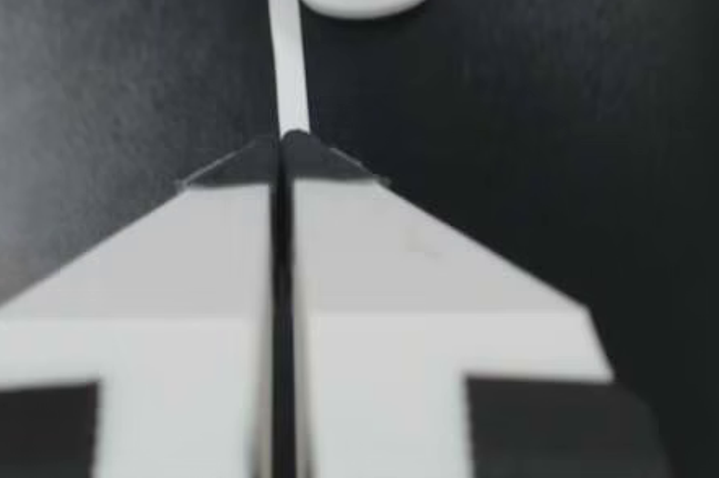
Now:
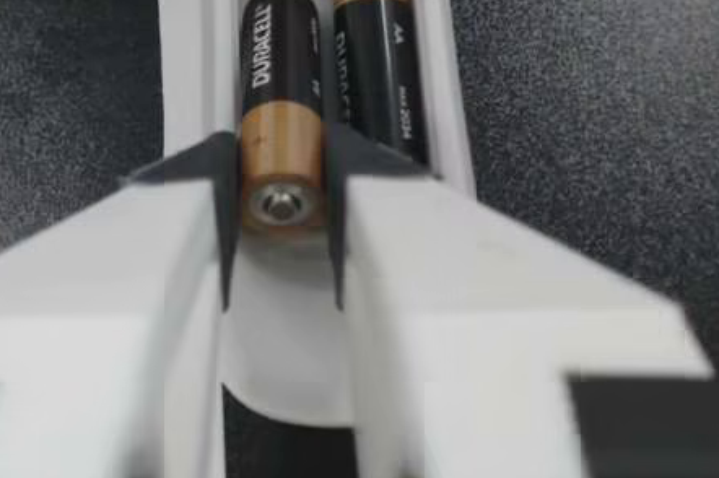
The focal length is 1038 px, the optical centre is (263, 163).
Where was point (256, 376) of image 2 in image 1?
out of view
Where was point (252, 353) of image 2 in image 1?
out of view
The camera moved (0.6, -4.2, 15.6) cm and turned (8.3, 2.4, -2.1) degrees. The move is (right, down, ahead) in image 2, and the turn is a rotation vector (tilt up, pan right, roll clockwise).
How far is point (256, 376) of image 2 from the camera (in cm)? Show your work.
Match in image 1: out of view, so can't triangulate
Depth ≈ 16.6 cm
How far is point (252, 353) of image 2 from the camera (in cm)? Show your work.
Match in image 1: out of view, so can't triangulate
Depth ≈ 16.4 cm
